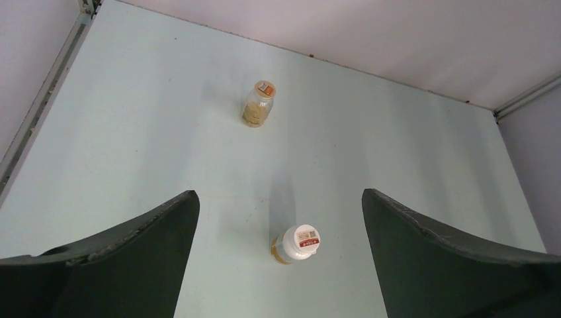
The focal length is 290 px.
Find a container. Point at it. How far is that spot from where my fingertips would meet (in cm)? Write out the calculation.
Where the fingertips would meet: at (279, 196), depth ≈ 14.9 cm
Container: at (295, 245), depth ≈ 39.3 cm
Ahead = object depth − fingertip depth = 39.3 − 14.9 = 24.4 cm
Right of the fingertips ≈ 1.9 cm
Down from the fingertips ≈ 10.0 cm
Distance = √(ahead² + right² + down²) = √(24.4² + 1.9² + 10.0²) = 26.4 cm
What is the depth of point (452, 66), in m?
0.775
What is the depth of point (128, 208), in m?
0.436
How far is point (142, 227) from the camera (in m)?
0.092
